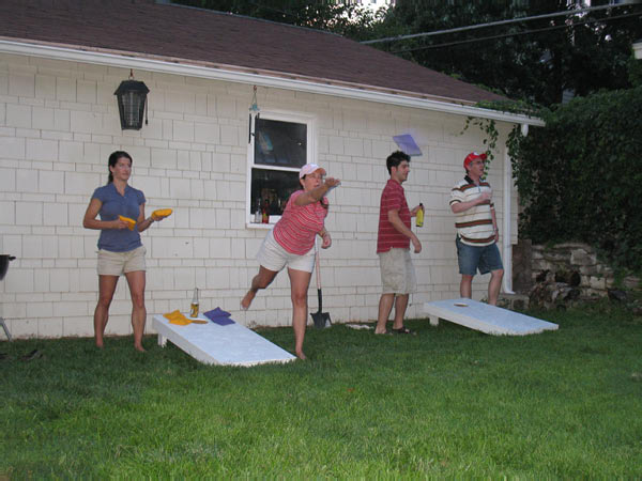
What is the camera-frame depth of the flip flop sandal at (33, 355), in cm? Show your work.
Edge pixels: (21, 360), (39, 349)
Real size parallel to the image plane: about 17.0 cm
Size in pixels = sqrt((39 - 21)^2 + (360 - 349)^2) = 21 px
Focal length: about 650 px
Depth = focal length * real size / size in pixels = 650 * 17.0 / 21 = 526.2 cm
